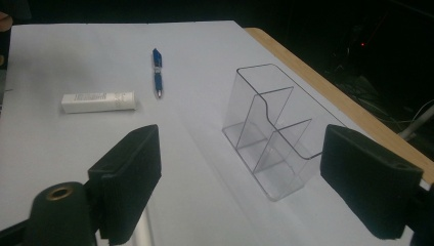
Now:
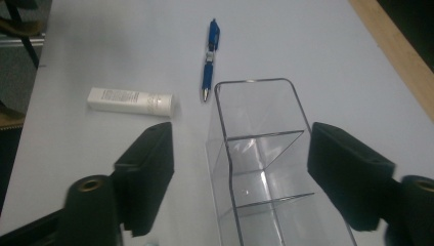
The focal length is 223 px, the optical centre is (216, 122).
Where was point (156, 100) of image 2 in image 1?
[121, 96]
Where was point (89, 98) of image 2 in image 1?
[63, 101]
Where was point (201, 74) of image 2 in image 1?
[152, 82]
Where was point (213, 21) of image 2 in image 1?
[154, 49]
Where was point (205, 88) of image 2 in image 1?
[158, 89]
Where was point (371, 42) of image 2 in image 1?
[269, 54]
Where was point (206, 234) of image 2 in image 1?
[181, 178]
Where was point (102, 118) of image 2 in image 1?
[75, 118]
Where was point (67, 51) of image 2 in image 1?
[31, 78]
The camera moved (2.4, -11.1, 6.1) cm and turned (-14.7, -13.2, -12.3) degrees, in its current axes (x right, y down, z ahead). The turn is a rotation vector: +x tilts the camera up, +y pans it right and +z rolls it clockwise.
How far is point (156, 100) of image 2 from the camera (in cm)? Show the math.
Same point in image 1: (121, 96)
Lens distortion: small
With the camera's turn undone = (121, 96) rotated by (14.7, 13.2, 12.3) degrees = (186, 24)
Disparity in y = 24 - 100 = -76 px
Pixels from centre = 24 - 122 = -98 px
Depth = (focal length · move down - pixels from centre · move ahead) / disparity = (223 · (-11.1) - (-98) · 6.1) / (-76) = (-2475.3 - (-597.8)) / (-76) = -1877.5 / (-76) = 24.7 cm
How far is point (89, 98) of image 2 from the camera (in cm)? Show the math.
Same point in image 1: (63, 101)
Lens distortion: small
With the camera's turn undone = (63, 101) rotated by (14.7, 13.2, 12.3) degrees = (134, 21)
Disparity in y = 21 - 98 = -77 px
Pixels from centre = 21 - 122 = -101 px
Depth = (focal length · move down - pixels from centre · move ahead) / disparity = (223 · (-11.1) - (-101) · 6.1) / (-77) = (-2475.3 - (-616.1)) / (-77) = -1859.2 / (-77) = 24.1 cm
